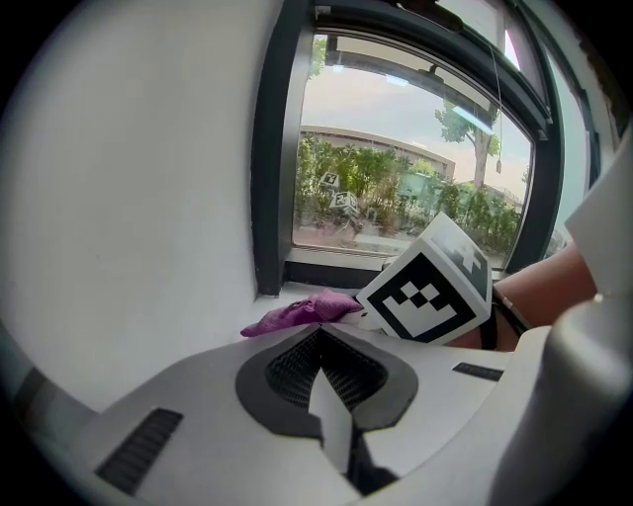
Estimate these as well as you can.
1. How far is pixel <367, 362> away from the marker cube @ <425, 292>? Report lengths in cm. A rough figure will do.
About 5 cm, straight-line.
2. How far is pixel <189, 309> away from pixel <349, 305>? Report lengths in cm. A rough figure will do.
About 17 cm, straight-line.
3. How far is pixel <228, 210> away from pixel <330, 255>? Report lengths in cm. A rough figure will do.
About 24 cm, straight-line.
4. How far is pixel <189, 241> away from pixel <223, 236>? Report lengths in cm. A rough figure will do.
About 5 cm, straight-line.
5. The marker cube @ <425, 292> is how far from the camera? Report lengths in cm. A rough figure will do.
Its depth is about 7 cm.
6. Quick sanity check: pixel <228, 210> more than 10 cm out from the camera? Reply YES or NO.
YES
